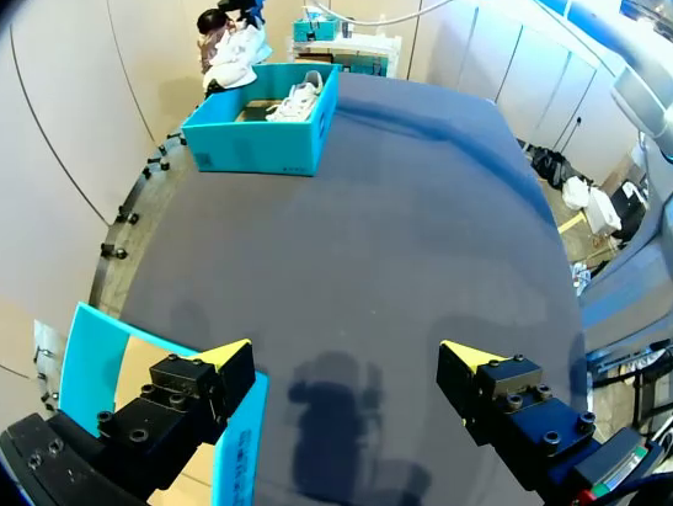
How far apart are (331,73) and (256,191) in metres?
0.381

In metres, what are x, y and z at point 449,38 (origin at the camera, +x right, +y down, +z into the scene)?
(0.883, -1.708, 1.397)

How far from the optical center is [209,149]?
50.2 cm

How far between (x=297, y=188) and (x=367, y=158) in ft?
0.619

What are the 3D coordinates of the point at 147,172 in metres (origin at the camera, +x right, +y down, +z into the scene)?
(-1.603, -0.654, 1.687)

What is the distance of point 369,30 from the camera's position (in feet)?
5.155

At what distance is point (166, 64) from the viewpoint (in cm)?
141.1

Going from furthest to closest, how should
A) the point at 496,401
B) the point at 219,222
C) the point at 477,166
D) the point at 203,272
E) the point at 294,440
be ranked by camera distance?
the point at 477,166 > the point at 219,222 > the point at 203,272 > the point at 294,440 > the point at 496,401

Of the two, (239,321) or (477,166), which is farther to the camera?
(477,166)

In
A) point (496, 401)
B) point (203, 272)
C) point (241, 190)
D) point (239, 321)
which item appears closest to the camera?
point (496, 401)

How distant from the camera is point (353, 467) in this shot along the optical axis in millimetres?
280

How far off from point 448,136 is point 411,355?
621 millimetres

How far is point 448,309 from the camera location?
40.6 cm

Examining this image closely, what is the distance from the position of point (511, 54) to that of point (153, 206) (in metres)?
3.012

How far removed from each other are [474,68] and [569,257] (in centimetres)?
168.8

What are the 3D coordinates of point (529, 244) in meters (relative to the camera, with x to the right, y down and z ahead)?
(0.440, -0.017, 0.476)

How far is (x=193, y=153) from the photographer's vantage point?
0.512 metres

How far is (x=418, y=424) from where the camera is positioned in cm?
31.3

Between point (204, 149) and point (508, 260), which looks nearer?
point (508, 260)

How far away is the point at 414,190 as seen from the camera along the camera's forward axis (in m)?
0.541

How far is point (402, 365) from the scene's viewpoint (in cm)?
36.1

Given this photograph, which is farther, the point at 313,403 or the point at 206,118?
the point at 206,118

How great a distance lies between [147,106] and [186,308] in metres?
2.059
